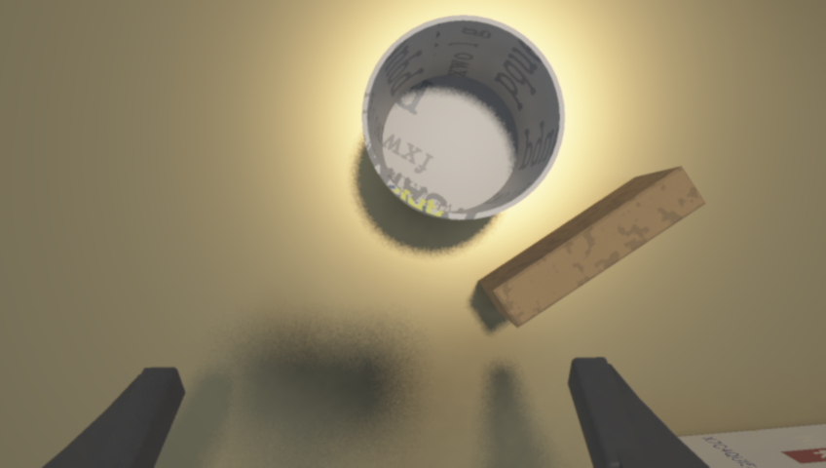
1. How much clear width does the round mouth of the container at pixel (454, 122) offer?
49mm
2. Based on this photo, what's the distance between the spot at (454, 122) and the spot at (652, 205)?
66mm
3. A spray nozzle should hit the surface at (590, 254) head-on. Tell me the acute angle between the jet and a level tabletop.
90°
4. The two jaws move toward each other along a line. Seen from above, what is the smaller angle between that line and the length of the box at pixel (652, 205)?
32°
